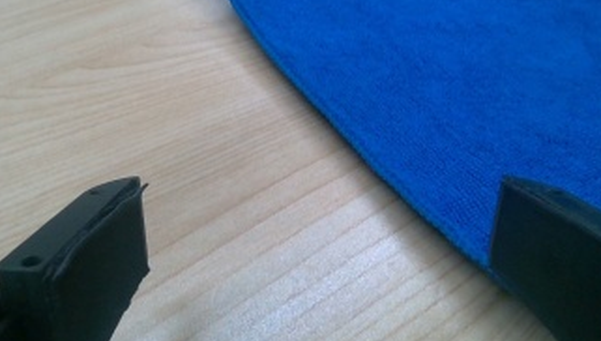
Query: How far back from the lens is the cloth @ <478, 60>, in centimetres?
Result: 19.4
Query: How far back from the lens is the surface at <439, 325>, in centimetres?
Result: 12.9
Query: How far back from the lens is the surface at <47, 103>, in centimetres?
Result: 16.9
